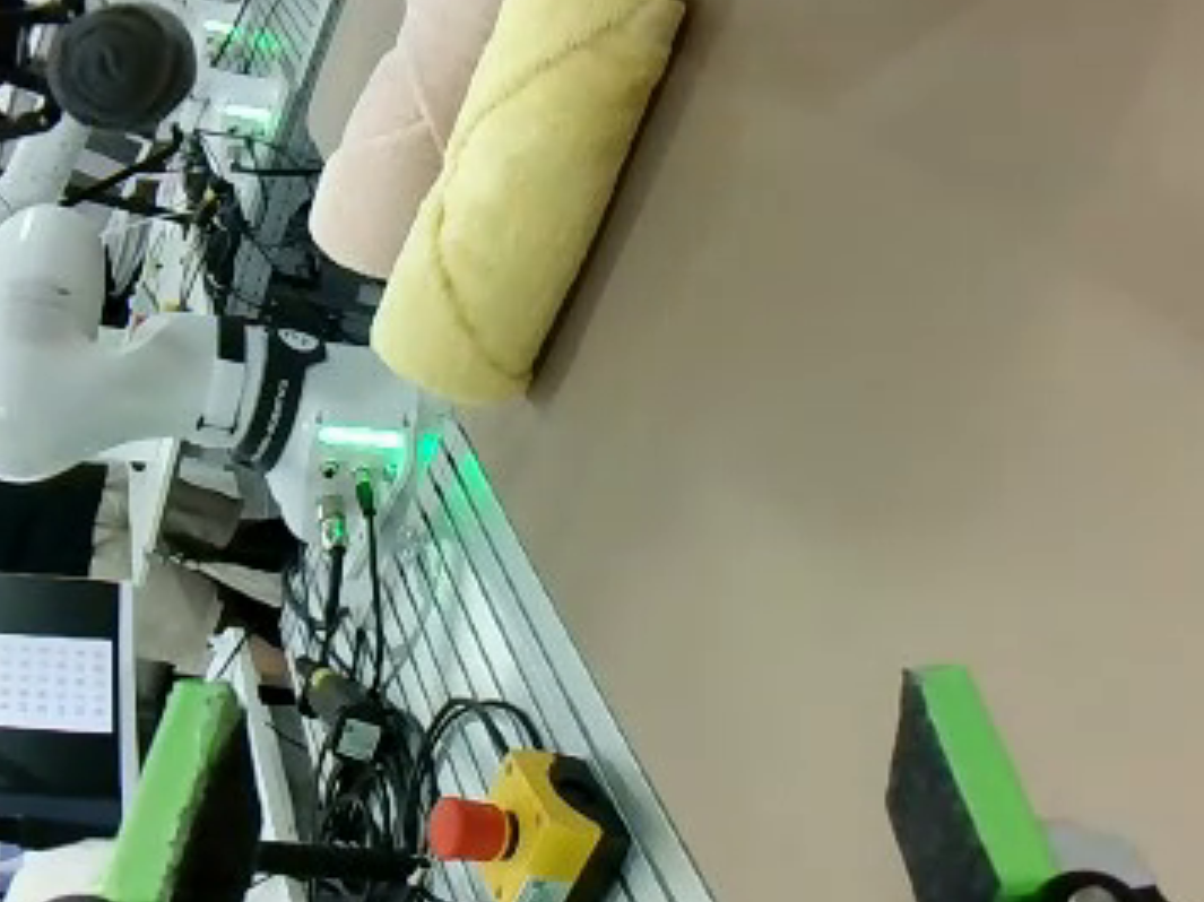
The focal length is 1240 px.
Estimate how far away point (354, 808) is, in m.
1.011
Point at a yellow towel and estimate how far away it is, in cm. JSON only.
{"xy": [574, 59], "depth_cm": 50.4}
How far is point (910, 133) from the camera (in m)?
0.384
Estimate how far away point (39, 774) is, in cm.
118.7
